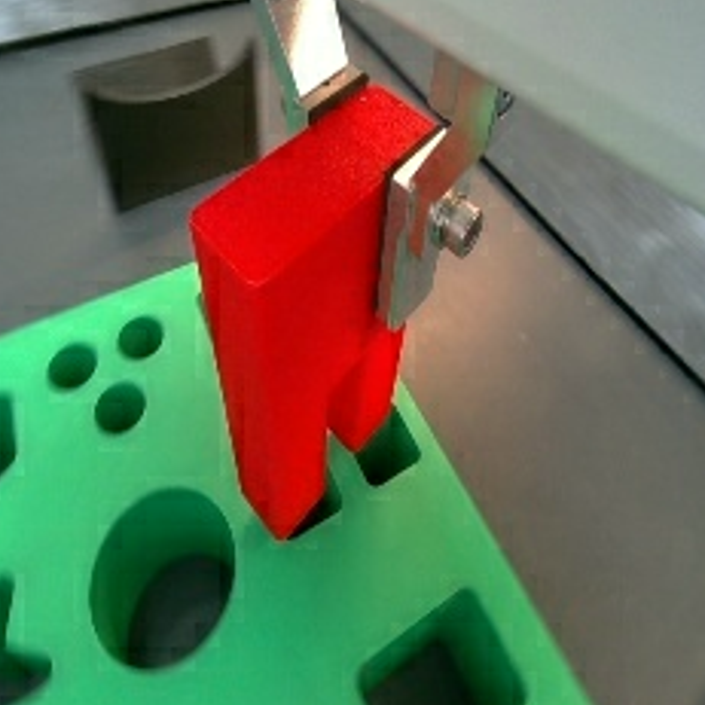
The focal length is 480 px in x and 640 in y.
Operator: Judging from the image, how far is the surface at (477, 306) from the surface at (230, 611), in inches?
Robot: 8.9in.
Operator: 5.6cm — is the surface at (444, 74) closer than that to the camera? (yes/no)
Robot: No.
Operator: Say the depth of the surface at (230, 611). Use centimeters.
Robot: 16.9cm.
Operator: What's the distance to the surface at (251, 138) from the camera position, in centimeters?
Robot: 37.7cm.
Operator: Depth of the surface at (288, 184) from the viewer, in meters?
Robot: 0.114m.
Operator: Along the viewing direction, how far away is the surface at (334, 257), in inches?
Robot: 4.5in.
